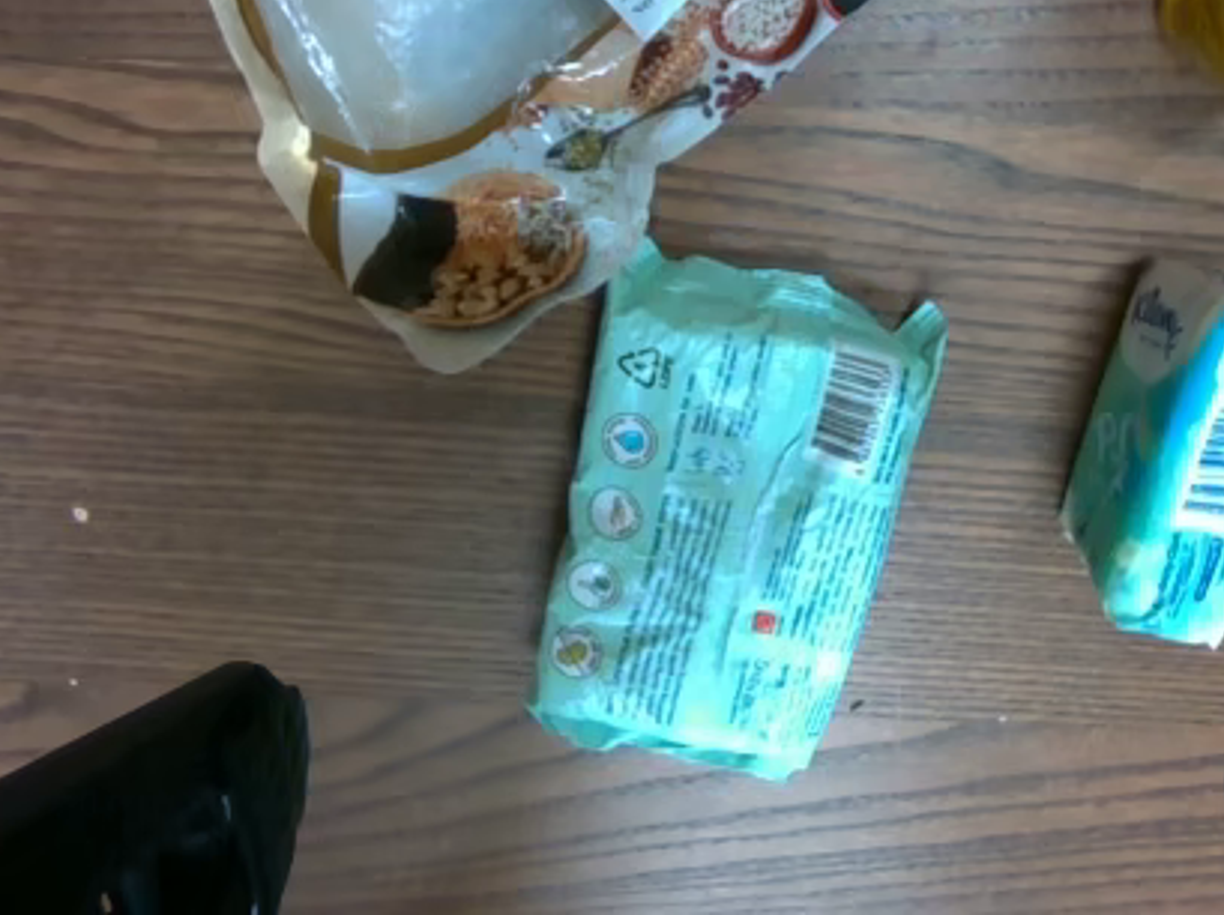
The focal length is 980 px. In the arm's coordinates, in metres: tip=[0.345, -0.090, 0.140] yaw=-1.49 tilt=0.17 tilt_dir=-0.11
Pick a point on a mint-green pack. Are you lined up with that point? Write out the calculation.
Mint-green pack: at (761, 393)
Where the gripper would land: (738, 369)
Error right in the image ≈ 0.005 m
Error up in the image ≈ -0.005 m
Image right, in the arm's axes = (cos(yaw), sin(yaw)) = (cos(-1.49), sin(-1.49)) = (0.081, -0.997)
Image up, in the arm's axes = (-sin(yaw), cos(yaw)) = (0.997, 0.081)
Move = error right · image right + error up · image up = 0.005 · (0.081, -0.997) + (-0.005) · (0.997, 0.081) = (-0.005, -0.005) m
Goal = tip + move = (0.345, -0.090) + (-0.005, -0.005) = (0.340, -0.095) m
Length of the move = √((-0.005)² + (-0.005)²) = 0.007 m
Lined up (within 0.02 m)? 0.007 < 0.02, so yes
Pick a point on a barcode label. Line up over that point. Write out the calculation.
Barcode label: at (866, 378)
Where the gripper would land: (738, 369)
Error right in the image ≈ 0.028 m
Error up in the image ≈ -0.002 m
Image right, in the arm's axes = (cos(yaw), sin(yaw)) = (cos(-1.49), sin(-1.49)) = (0.081, -0.997)
Image up, in the arm's axes = (-sin(yaw), cos(yaw)) = (0.997, 0.081)
Move = error right · image right + error up · image up = 0.028 · (0.081, -0.997) + (-0.002) · (0.997, 0.081) = (0.000, -0.028) m
Goal = tip + move = (0.345, -0.090) + (0.000, -0.028) = (0.345, -0.118) m
Length of the move = √(0.000² + (-0.028)²) = 0.028 m
Lined up before the move (within 0.02 m)? 0.028 ≥ 0.02, so no
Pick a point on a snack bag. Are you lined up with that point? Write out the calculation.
Snack bag: at (513, 7)
Where the gripper would land: (738, 369)
Error right in the image ≈ -0.042 m
Error up in the image ≈ 0.074 m
Image right, in the arm's axes = (cos(yaw), sin(yaw)) = (cos(-1.49), sin(-1.49)) = (0.081, -0.997)
Image up, in the arm's axes = (-sin(yaw), cos(yaw)) = (0.997, 0.081)
Move = error right · image right + error up · image up = -0.042 · (0.081, -0.997) + 0.074 · (0.997, 0.081) = (0.070, 0.048) m
Goal = tip + move = (0.345, -0.090) + (0.070, 0.048) = (0.415, -0.042) m
Length of the move = √(0.070² + 0.048²) = 0.085 m
Lined up (within 0.02 m)? 0.085 ≥ 0.02, so no
